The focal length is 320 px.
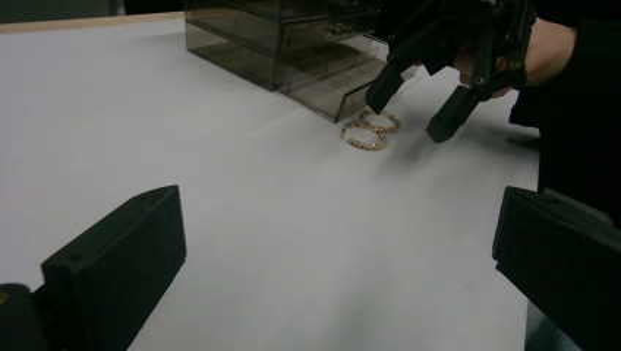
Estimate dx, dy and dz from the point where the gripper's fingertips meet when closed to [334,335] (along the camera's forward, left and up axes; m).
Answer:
(0.033, -0.001, -0.067)

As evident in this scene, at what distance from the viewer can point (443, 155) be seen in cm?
29.5

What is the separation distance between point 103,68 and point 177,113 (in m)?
0.109

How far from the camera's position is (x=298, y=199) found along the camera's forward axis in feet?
0.692

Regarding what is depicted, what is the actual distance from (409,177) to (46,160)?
25.2cm

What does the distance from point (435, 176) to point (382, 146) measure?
0.052 m

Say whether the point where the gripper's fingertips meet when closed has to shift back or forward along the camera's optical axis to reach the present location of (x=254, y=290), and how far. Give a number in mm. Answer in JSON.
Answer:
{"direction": "forward", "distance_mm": 43}

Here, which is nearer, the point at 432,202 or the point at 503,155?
the point at 432,202

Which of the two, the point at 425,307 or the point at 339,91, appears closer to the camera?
the point at 425,307

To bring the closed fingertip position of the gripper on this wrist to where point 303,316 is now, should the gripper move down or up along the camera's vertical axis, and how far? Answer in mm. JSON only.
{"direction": "down", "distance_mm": 60}

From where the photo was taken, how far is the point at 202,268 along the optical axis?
0.159 m

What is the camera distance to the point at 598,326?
0.206 ft

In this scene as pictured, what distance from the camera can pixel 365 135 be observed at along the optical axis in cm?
29.6

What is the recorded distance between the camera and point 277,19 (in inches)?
11.35

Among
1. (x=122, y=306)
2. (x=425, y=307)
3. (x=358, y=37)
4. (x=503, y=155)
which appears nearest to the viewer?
(x=122, y=306)

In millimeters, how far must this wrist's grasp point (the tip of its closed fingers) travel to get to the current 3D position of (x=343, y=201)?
108

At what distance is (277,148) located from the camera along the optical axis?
25.3 cm

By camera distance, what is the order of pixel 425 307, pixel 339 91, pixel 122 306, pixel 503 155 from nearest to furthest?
pixel 122 306
pixel 425 307
pixel 339 91
pixel 503 155

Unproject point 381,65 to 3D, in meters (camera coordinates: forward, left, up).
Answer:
(0.463, -0.106, 0.161)

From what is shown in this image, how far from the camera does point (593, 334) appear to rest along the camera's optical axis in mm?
64

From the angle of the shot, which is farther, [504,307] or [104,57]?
[104,57]

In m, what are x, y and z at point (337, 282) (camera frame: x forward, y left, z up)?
(0.167, -0.015, -0.057)

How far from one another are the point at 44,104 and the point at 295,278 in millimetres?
235

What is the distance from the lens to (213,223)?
18.2 cm

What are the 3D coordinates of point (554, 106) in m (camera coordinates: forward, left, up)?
(0.298, -0.233, 0.066)

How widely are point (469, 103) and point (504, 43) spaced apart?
0.151 ft

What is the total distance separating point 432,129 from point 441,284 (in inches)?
4.21
